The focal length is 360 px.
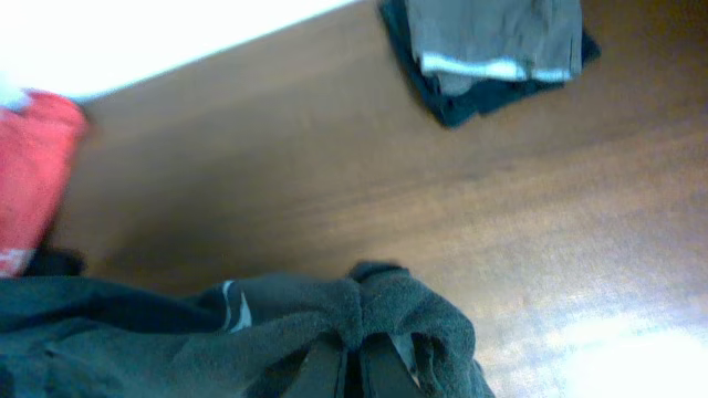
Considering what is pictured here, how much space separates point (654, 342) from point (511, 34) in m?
0.425

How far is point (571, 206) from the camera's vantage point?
479 mm

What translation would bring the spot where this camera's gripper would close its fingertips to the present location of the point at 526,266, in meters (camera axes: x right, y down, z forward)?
(0.229, 0.055, 0.372)

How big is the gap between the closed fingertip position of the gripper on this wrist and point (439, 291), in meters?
0.415

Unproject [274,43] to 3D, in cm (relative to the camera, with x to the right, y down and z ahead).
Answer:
(-14.8, -30.1, 69.7)

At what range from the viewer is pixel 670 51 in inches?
20.36

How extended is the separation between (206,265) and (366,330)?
550mm

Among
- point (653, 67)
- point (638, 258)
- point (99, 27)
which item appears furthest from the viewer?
point (99, 27)

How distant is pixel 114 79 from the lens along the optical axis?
2.439ft

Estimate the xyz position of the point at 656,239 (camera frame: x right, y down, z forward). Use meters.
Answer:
(0.382, 0.052, 0.444)

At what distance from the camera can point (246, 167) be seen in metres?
0.617

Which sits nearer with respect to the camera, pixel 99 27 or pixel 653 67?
pixel 653 67

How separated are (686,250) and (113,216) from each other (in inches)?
34.14

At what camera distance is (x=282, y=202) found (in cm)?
57.8

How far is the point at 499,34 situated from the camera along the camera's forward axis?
0.508 m

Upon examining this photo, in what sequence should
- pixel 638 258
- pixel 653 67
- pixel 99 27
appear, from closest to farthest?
pixel 638 258
pixel 653 67
pixel 99 27

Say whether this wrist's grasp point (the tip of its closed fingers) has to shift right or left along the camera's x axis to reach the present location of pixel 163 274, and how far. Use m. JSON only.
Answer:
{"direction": "left", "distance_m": 0.306}

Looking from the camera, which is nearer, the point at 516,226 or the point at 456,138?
the point at 516,226

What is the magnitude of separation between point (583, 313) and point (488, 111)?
303 mm

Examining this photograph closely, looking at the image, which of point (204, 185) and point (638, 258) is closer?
point (638, 258)

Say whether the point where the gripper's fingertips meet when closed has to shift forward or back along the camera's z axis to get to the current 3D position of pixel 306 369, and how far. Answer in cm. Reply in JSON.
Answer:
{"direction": "back", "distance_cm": 3.2}

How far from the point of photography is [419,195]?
53.1cm

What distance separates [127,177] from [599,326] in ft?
2.564

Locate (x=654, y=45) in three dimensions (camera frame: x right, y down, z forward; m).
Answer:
(0.448, -0.225, 0.525)

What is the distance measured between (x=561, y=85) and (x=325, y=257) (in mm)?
434

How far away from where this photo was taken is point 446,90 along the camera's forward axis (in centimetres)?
52.6

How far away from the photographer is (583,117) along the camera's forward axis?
1.688 feet
